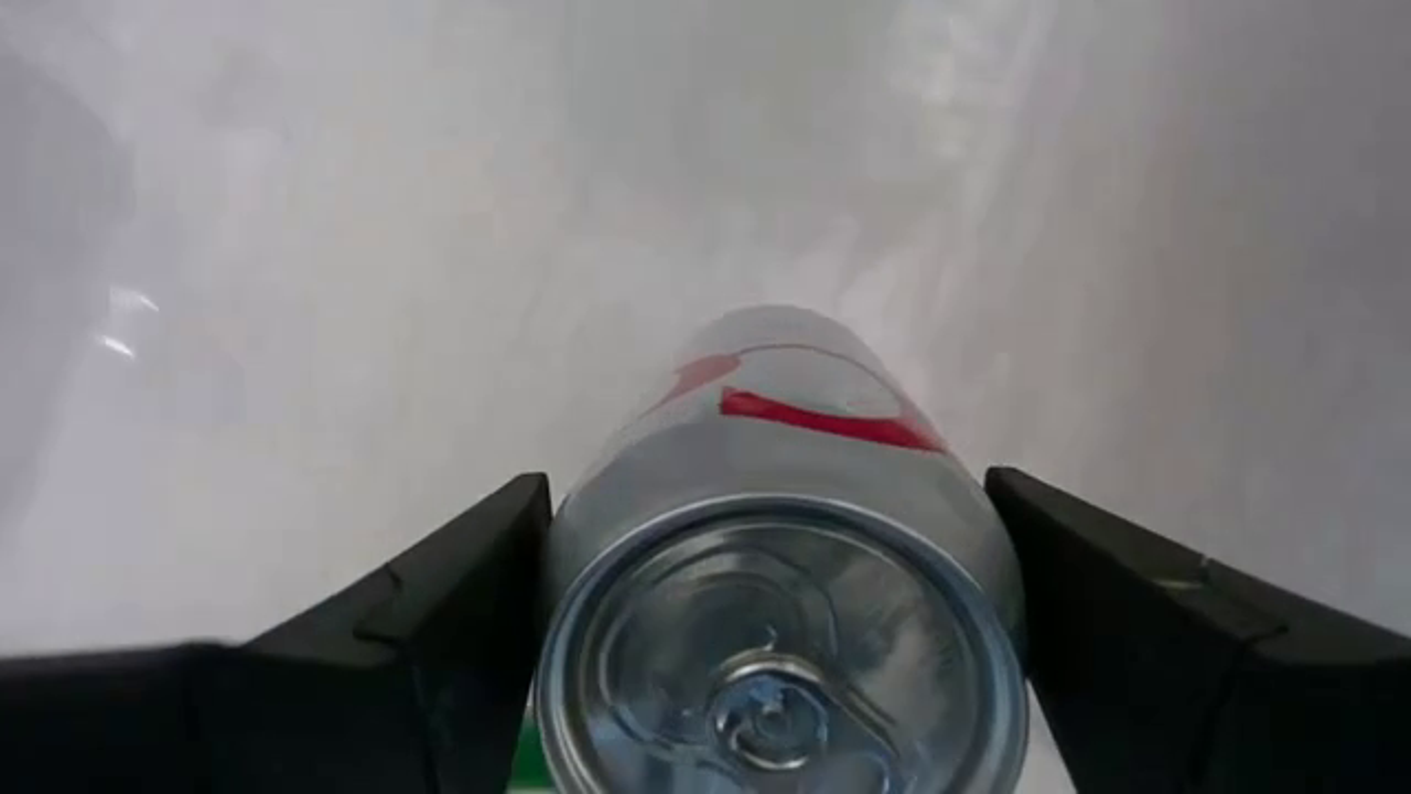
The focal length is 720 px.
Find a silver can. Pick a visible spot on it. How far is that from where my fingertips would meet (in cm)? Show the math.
Where the fingertips would meet: pixel (771, 519), depth ≈ 10.9 cm
Silver can: pixel (781, 570), depth ≈ 7.7 cm
Forward = object depth - fingertip depth = 7.7 - 10.9 = -3.2 cm
Right of the fingertips ≈ -0.2 cm
Down from the fingertips ≈ 0.0 cm
Distance = sqrt(forward^2 + right^2 + down^2) = sqrt((-3.2)^2 + (-0.2)^2 + 0.0^2) = 3.2 cm
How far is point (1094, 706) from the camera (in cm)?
7.9
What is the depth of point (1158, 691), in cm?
7.0
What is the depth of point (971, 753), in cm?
7.8
